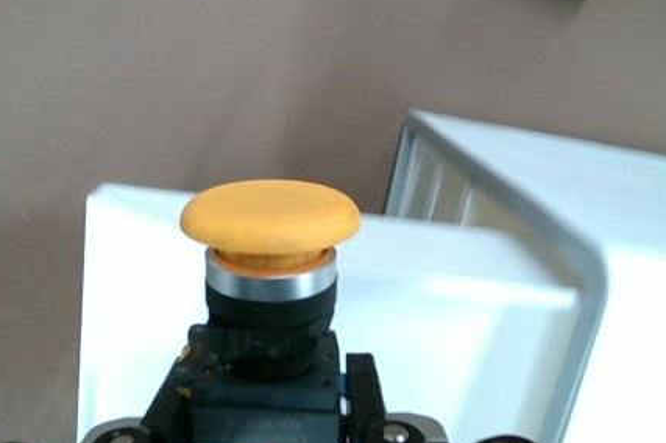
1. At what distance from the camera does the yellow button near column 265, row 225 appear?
13 cm
